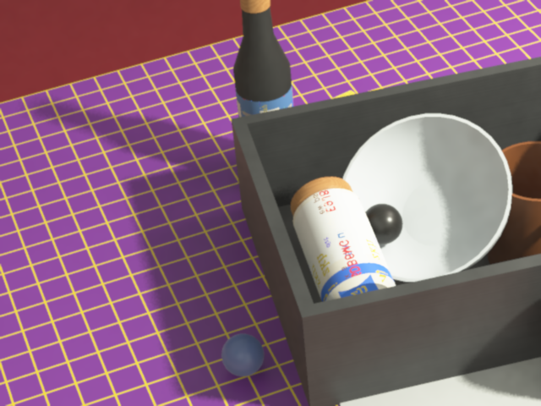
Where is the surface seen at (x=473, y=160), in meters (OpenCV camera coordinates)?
(0.195, -0.041, 1.330)

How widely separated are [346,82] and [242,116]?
227 mm

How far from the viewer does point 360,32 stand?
173.2 centimetres

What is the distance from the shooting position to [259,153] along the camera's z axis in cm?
143.1

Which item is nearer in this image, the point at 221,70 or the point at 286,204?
the point at 286,204

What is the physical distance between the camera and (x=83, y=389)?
4.280ft

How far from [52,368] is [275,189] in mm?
308

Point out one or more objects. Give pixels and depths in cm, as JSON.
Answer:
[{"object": "bowl", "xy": [434, 192], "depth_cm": 134.7}, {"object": "ball", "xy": [243, 354], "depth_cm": 127.5}]

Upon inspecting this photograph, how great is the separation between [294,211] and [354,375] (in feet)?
0.534

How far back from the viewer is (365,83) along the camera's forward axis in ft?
5.407

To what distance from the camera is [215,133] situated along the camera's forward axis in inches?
62.83

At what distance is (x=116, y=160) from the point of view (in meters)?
1.572

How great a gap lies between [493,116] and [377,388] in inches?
14.24

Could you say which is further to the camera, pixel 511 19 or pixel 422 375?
pixel 511 19

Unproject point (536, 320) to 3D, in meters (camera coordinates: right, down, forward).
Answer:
(0.241, 0.107, 1.255)

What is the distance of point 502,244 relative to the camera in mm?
1346

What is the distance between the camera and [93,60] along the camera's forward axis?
2.886m

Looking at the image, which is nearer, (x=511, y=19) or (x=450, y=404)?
(x=450, y=404)
